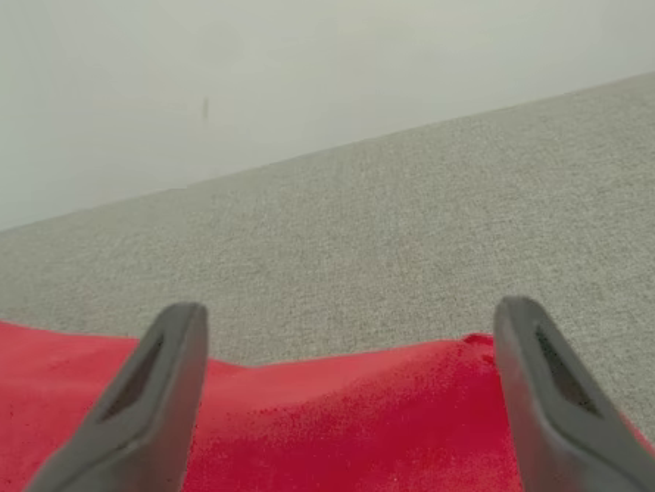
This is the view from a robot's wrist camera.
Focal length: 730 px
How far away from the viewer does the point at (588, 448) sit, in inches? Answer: That's 3.1 inches.
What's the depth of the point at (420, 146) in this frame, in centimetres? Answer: About 41.0 centimetres.
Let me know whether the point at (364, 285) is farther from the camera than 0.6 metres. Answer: no
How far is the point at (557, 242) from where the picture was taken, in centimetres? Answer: Roughly 27.9 centimetres from the viewpoint.
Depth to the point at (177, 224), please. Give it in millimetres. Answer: I'd estimate 398 millimetres.
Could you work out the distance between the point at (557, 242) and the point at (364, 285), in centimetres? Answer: About 7.8 centimetres.
